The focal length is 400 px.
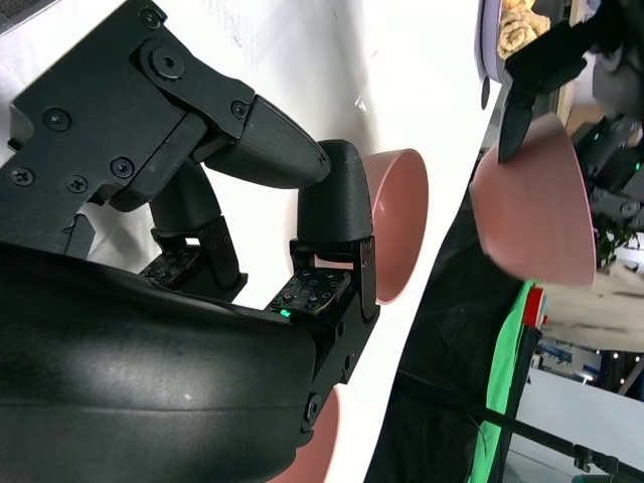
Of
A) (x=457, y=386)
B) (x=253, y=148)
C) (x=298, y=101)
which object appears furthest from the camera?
(x=457, y=386)

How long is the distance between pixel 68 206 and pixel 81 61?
0.03m

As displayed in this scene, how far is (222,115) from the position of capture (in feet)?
0.28

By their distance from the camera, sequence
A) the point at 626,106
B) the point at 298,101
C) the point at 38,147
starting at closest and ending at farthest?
the point at 38,147
the point at 626,106
the point at 298,101

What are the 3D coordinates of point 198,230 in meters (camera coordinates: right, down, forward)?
(-0.038, -0.004, 0.121)

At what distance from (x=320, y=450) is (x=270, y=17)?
0.30 metres

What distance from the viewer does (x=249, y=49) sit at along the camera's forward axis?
22.5 cm

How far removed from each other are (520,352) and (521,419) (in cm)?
111.0

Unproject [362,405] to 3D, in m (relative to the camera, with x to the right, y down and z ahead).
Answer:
(0.047, 0.198, 0.489)

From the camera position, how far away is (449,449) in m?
0.82

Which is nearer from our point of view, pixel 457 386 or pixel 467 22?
pixel 467 22

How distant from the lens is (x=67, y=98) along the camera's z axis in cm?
6.6

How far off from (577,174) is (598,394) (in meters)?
2.12

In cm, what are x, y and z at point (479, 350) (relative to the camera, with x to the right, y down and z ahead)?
(34.1, 23.4, 87.1)

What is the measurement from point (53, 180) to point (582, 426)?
2310 mm

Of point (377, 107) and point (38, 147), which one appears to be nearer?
point (38, 147)

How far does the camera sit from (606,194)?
0.802 feet

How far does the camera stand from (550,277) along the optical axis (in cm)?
26.8

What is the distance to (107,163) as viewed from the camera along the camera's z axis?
7.0 cm

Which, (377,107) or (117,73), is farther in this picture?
(377,107)

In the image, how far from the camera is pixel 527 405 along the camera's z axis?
6.392 feet

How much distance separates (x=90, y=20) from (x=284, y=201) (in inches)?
6.09

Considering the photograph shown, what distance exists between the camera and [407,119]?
1.412 feet
